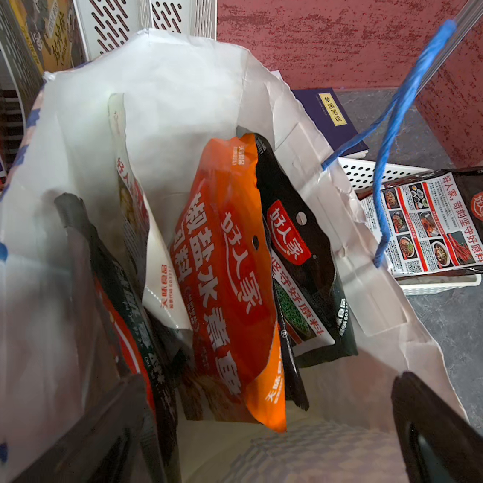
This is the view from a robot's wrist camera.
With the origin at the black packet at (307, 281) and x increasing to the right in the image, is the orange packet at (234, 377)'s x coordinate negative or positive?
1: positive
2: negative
2
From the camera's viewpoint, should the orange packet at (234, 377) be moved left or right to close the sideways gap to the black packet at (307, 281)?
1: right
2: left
1
